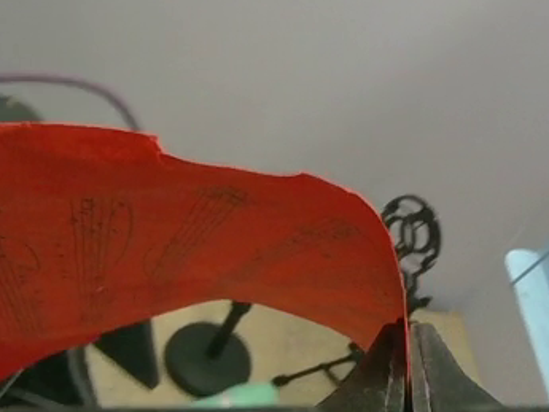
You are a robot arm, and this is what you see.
depth from camera for the spot at (422, 285)
(Unit: centimetres) No need to be exact.
113 centimetres
Depth estimate for the spot at (242, 115), please. (Unit: centimetres) No need to be exact.
89 centimetres
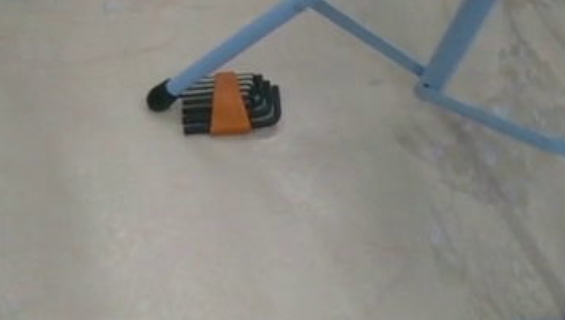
depth from camera for the spot at (256, 258)
(Unit: centimetres) No need to be exact.
51 centimetres
Depth estimate for the spot at (564, 185), please. (Unit: centimetres) No need to be exact.
58 centimetres
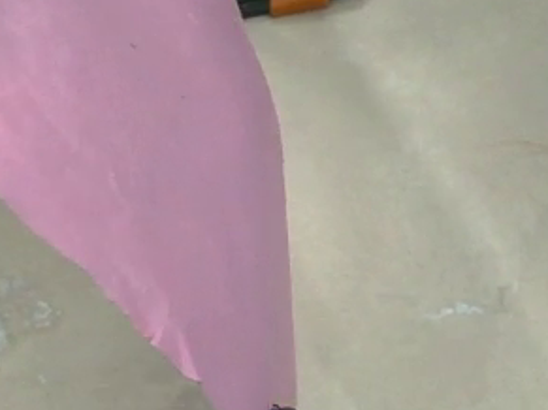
depth from camera for the spot at (370, 226)
(Unit: centimetres) No need to be exact.
40 centimetres
Depth estimate for the spot at (469, 153), please. (Unit: centimetres) No need to be exact.
41 centimetres
